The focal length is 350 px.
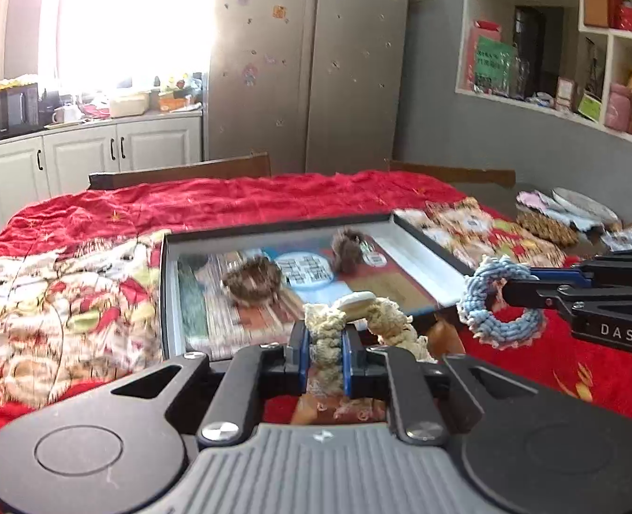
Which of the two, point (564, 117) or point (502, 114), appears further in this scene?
point (502, 114)

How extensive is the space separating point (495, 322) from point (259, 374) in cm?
17.2

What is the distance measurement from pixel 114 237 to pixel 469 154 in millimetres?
1317

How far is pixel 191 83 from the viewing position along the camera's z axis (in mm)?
1688

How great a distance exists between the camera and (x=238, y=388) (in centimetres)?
7.8

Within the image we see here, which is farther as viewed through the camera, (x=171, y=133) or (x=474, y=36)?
(x=171, y=133)

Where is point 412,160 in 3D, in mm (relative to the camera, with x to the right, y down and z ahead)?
(480, -480, 1657)

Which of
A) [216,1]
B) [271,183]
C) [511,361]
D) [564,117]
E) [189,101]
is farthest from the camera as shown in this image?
[189,101]

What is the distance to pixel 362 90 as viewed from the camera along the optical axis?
58.79 inches

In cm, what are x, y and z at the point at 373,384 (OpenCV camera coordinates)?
(1.6, 3.7, 9.6)

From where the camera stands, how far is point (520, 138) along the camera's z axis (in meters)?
1.045

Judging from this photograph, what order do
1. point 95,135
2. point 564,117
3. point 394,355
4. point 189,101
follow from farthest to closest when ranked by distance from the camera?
point 189,101 > point 95,135 > point 564,117 > point 394,355

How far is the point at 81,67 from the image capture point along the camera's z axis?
1.598 meters

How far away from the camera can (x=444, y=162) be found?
4.744ft

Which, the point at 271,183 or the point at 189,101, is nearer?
the point at 271,183

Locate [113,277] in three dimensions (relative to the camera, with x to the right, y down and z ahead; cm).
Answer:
(-24.2, 2.6, 36.9)

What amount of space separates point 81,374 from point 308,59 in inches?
57.90

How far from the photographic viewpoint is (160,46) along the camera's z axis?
1720 mm

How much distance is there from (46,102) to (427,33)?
2.035m

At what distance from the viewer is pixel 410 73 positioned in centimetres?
152.8

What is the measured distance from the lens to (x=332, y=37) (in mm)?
1326

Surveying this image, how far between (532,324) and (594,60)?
8.124ft

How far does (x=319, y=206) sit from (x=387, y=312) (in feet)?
1.499
